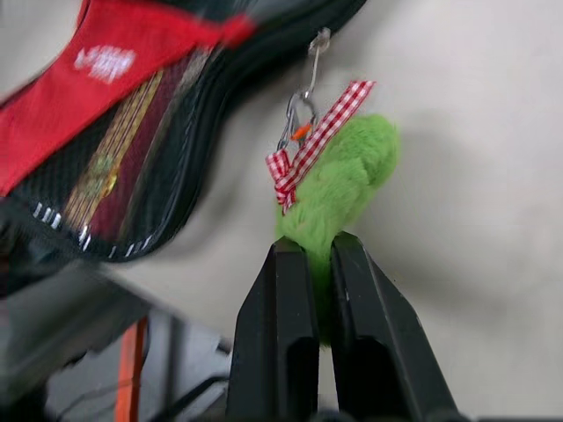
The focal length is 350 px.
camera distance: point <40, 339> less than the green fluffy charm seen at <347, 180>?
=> No
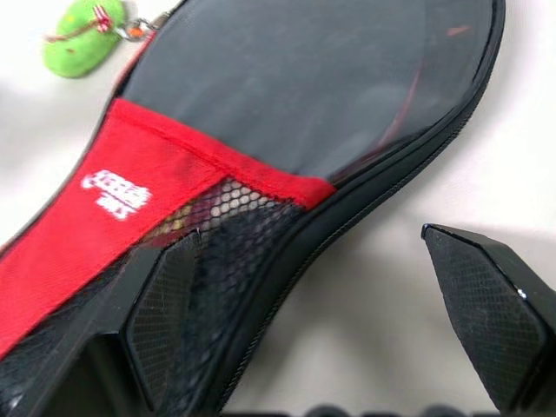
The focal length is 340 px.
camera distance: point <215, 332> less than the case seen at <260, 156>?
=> Yes
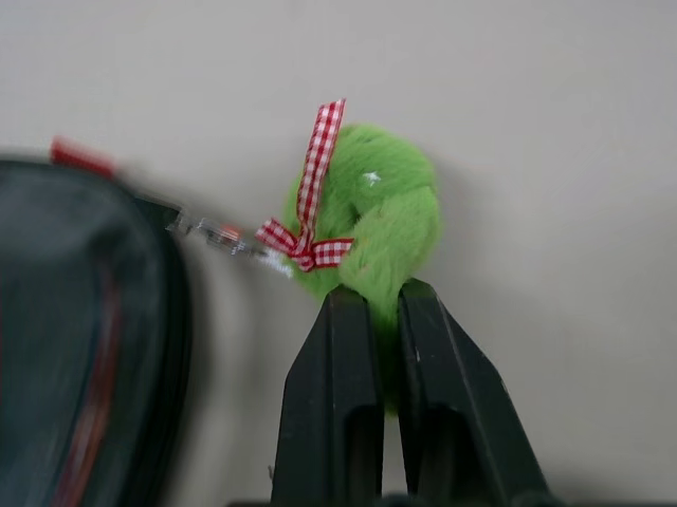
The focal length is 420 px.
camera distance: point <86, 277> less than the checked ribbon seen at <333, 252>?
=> No
